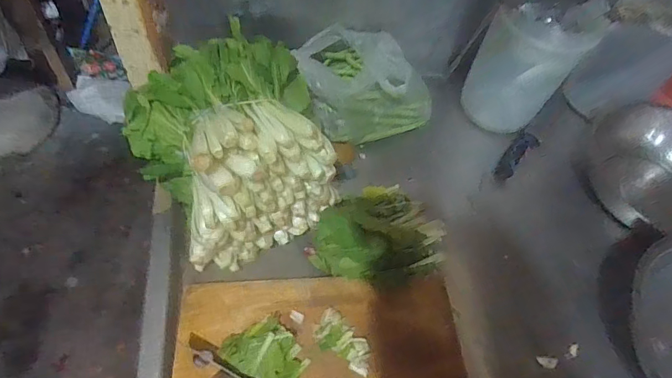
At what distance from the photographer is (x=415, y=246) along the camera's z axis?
1.817ft

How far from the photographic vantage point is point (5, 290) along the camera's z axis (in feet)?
4.147

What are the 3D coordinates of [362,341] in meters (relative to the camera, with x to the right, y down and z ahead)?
(0.032, 0.180, 0.489)

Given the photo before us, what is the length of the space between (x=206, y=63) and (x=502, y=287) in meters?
0.506

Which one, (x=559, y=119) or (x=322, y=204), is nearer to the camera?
(x=322, y=204)

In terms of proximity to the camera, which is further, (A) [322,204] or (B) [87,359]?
(B) [87,359]

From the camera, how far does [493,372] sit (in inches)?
21.54

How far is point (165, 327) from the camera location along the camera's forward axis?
491 mm

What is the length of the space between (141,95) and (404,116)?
1.365ft

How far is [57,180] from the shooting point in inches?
60.02

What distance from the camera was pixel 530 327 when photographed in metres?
0.551

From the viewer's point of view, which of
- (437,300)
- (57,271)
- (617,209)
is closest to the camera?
(437,300)

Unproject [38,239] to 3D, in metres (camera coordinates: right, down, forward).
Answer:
(-0.985, 0.168, 1.363)

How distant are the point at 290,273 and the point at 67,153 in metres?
1.399

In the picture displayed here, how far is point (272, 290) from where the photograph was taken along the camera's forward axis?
525 millimetres

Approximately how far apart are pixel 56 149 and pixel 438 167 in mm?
1521

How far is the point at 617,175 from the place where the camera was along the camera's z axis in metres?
0.703

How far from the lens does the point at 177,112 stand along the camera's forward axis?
0.489m

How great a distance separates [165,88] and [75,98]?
147.6 centimetres

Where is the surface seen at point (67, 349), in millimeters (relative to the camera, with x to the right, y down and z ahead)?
(-771, 460, 1183)

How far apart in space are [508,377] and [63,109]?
1824 millimetres

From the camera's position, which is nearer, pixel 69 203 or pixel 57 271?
pixel 57 271

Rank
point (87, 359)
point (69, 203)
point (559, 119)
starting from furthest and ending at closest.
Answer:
point (69, 203) → point (87, 359) → point (559, 119)
